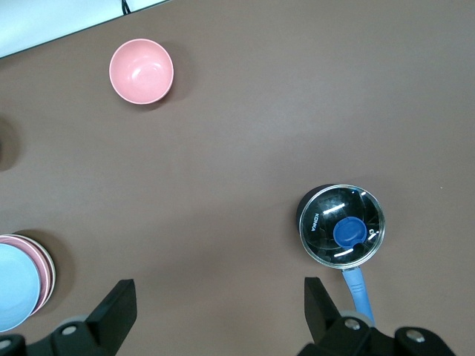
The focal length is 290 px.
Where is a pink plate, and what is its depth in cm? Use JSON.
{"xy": [42, 265], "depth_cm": 62.2}
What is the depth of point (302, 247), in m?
0.653
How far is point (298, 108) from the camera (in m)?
0.639
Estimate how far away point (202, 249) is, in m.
0.665
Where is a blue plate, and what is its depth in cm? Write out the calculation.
Position in the image: (14, 288)
Edge pixels: (20, 250), (20, 324)
Size in the image = 324 - 250 = 74 px
Actual size ≈ 15.6 cm
Distance from the camera = focal length × actual size / size in the image = 290 × 15.6 / 74 = 61.1 cm
